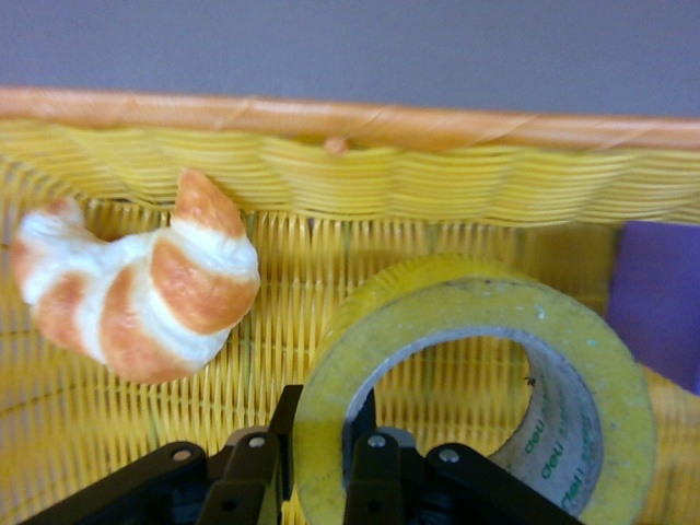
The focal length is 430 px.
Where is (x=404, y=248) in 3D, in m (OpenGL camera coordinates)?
(0.025, 0.009, -0.209)

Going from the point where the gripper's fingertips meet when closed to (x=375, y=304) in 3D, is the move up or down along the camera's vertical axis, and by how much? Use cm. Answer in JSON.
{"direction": "up", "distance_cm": 5.1}

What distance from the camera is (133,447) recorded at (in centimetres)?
22.2

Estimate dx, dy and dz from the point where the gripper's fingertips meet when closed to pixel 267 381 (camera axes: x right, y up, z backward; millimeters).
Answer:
(-34, 4, -53)

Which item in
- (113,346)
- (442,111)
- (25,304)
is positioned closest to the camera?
(442,111)

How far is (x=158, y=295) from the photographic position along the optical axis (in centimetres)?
16.3

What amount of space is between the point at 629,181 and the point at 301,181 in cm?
13.2

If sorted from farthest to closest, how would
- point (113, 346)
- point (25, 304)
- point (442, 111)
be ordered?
point (25, 304) > point (113, 346) > point (442, 111)

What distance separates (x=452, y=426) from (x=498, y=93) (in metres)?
0.17

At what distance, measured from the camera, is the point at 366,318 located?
4.76 inches

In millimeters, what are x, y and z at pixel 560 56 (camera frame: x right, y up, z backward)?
(100, 101, -202)

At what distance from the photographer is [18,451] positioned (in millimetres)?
193

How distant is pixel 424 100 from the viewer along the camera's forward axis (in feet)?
0.67

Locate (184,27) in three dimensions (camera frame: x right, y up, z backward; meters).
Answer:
(-0.081, 0.114, -0.200)

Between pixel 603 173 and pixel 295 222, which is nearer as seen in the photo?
pixel 603 173

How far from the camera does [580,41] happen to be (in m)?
0.20

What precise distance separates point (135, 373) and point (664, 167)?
22.1 centimetres

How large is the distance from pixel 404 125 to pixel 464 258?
5.0 cm

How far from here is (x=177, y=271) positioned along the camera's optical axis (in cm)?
16.4

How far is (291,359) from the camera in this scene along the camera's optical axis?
8.45 inches

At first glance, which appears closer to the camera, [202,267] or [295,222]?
[202,267]

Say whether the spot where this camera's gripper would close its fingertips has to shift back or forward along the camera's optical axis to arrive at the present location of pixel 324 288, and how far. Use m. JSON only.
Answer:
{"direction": "forward", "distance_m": 0.049}

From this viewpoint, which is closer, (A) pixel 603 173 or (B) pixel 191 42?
(A) pixel 603 173

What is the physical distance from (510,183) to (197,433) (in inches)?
7.71

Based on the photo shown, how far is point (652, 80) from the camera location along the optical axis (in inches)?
8.01

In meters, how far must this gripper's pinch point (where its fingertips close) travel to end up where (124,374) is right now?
0.09

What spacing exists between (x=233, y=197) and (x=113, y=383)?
117 millimetres
